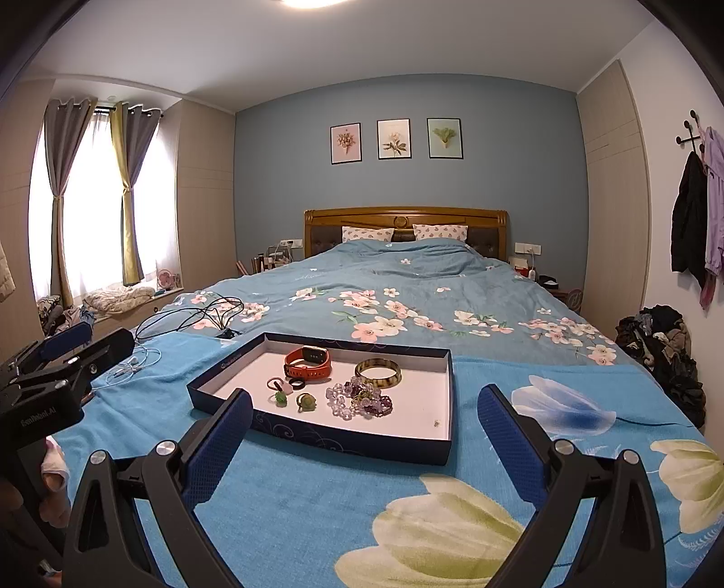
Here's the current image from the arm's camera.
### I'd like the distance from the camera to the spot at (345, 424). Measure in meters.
Somewhere near 0.277 meters.

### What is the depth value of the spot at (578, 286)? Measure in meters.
Approximately 2.025 meters.

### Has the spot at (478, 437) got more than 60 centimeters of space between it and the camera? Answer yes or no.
No

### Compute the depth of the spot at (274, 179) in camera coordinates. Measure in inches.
The spot at (274, 179) sits about 99.5 inches away.

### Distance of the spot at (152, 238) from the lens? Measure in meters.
It's 2.045 meters away.

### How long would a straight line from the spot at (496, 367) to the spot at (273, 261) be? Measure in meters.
I'd say 2.545 meters.

